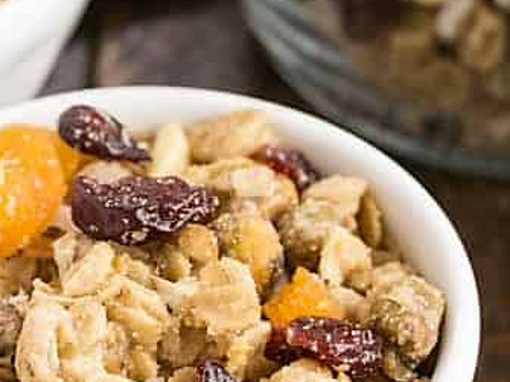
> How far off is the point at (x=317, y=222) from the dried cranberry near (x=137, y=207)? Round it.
1 in
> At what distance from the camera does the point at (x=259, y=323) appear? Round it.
17 in
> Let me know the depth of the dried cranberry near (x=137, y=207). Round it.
17 in
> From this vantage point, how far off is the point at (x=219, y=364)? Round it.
17 in
